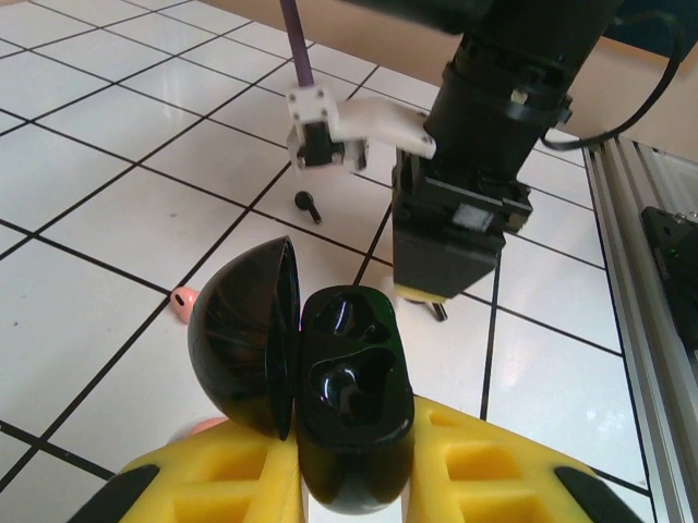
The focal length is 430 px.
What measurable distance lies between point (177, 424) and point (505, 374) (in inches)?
7.77

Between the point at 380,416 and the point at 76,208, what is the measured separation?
11.99 inches

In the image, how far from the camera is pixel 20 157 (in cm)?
32.0

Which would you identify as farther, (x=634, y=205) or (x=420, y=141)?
(x=634, y=205)

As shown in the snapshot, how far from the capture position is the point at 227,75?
48.9 centimetres

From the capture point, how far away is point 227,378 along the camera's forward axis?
6.4cm

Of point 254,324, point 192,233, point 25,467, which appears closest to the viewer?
point 254,324

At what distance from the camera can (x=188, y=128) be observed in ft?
1.303

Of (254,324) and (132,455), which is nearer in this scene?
(254,324)

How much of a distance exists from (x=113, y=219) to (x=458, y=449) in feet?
0.972

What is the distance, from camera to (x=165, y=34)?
0.533 m

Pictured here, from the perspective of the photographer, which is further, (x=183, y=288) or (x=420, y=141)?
(x=183, y=288)

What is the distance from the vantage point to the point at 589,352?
12.10 inches

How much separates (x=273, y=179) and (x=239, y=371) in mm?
322

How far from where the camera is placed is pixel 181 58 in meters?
0.497

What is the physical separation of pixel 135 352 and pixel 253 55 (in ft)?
1.462

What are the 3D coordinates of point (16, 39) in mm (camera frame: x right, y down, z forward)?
(-340, -231, 441)

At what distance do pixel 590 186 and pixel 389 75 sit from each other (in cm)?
30.1

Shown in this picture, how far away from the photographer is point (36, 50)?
436mm

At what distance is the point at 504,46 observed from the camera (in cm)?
18.4

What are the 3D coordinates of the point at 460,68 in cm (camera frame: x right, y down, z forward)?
(5.4, -9.2, 20.2)

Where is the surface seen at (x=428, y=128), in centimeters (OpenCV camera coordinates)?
(4.2, -7.0, 22.3)

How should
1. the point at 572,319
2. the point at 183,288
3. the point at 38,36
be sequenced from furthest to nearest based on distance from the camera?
the point at 38,36 → the point at 572,319 → the point at 183,288
